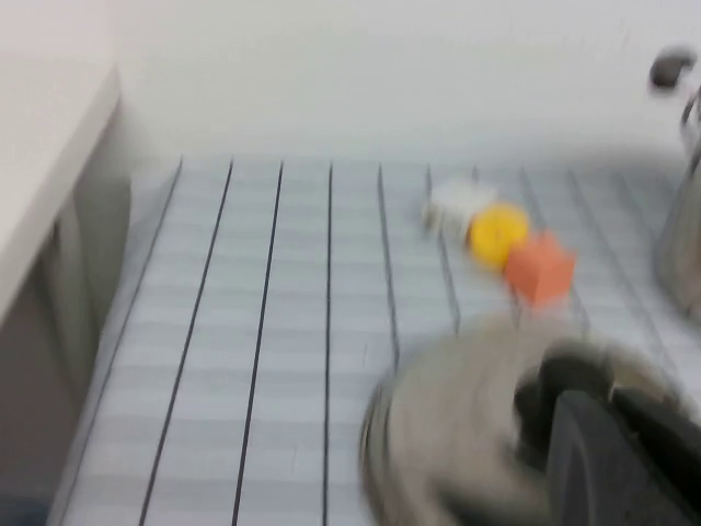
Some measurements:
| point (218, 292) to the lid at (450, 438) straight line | 21.9 cm |
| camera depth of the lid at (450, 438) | 36.5 cm |
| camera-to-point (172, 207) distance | 59.0 cm |
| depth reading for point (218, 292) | 50.0 cm |
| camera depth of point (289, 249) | 55.1 cm |
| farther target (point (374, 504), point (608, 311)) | point (608, 311) |
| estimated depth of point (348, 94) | 64.7 cm |
